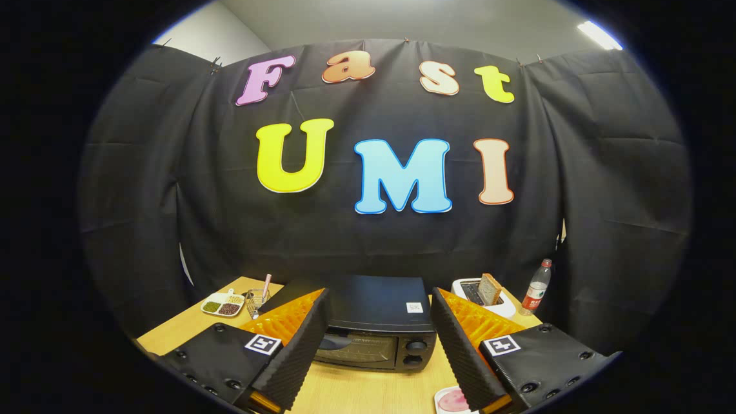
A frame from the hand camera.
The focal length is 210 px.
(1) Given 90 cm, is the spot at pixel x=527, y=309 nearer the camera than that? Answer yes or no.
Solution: Yes.
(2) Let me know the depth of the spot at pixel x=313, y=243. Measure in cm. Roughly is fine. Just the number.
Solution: 73
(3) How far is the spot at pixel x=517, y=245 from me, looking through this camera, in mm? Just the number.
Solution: 681
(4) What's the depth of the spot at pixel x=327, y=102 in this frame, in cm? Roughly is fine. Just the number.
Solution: 71
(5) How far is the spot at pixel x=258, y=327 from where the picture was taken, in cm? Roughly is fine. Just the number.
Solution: 8
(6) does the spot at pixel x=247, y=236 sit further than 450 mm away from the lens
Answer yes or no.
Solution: Yes.
